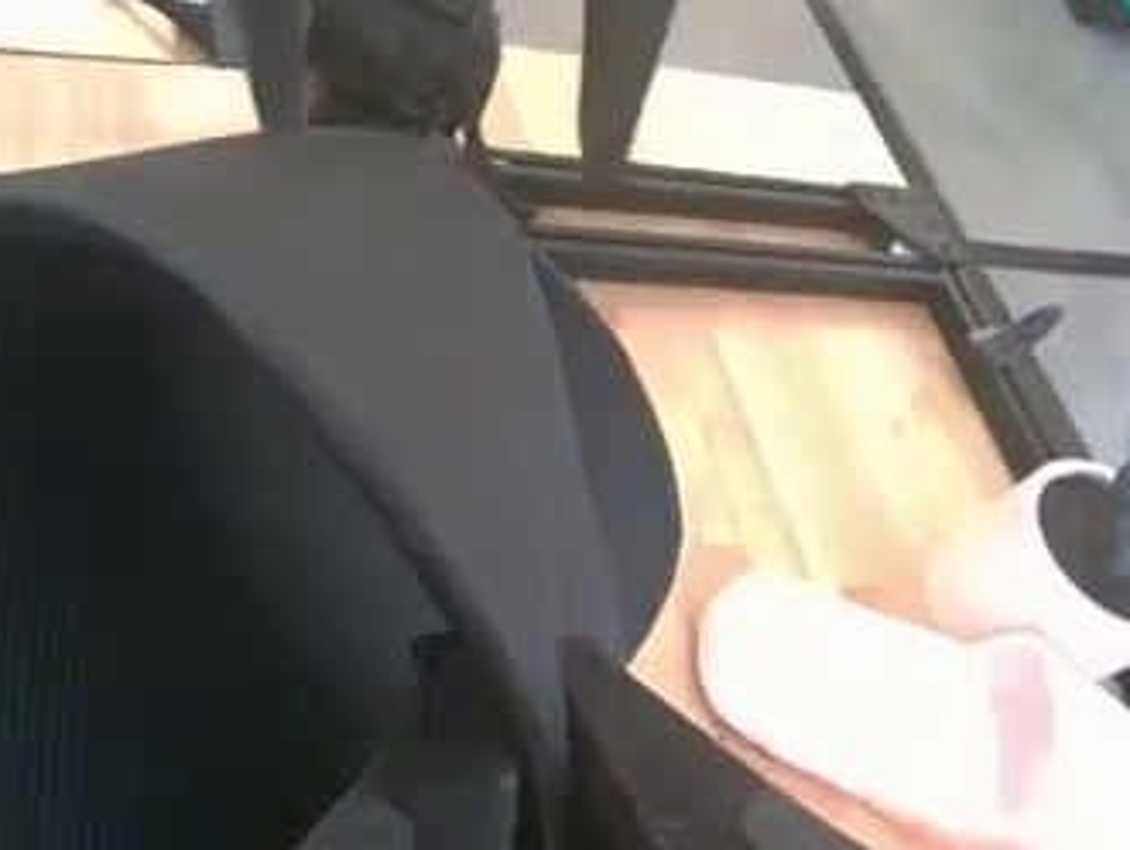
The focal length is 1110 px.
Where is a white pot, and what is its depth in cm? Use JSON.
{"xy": [1001, 587], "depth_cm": 50.6}
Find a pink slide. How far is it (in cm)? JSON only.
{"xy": [970, 735], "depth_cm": 47.2}
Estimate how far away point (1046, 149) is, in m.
2.686
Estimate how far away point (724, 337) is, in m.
0.617
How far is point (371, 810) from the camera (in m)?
0.073
